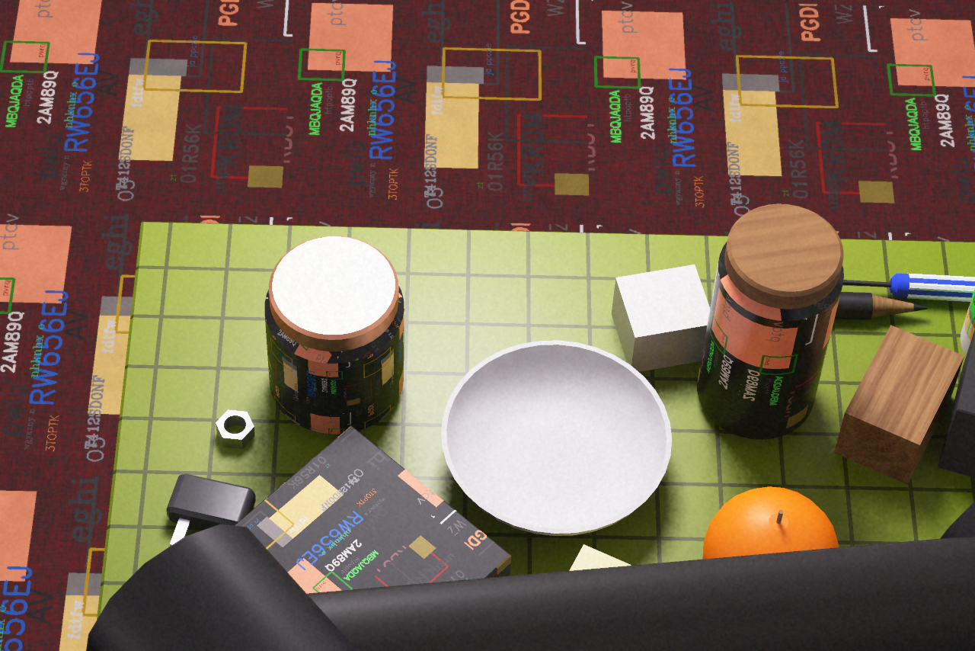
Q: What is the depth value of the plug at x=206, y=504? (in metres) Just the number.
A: 1.39
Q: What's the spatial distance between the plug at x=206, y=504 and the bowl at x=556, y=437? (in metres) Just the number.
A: 0.20
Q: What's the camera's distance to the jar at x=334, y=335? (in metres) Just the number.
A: 1.36
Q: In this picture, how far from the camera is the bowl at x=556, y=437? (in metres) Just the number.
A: 1.44
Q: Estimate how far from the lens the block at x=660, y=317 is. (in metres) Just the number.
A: 1.45
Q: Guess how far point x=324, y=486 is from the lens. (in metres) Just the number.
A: 1.36
